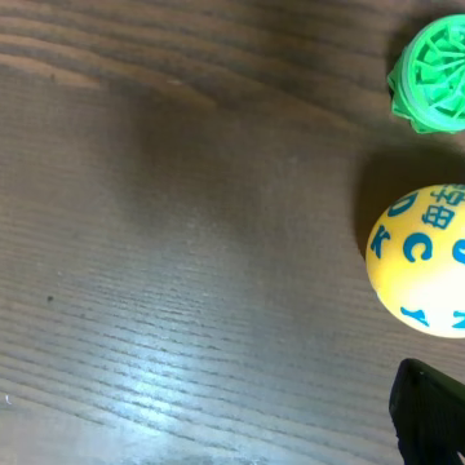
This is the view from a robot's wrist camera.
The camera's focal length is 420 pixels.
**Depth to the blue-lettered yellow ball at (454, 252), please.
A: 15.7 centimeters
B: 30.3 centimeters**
A

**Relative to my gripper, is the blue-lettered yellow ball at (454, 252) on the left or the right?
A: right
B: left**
A

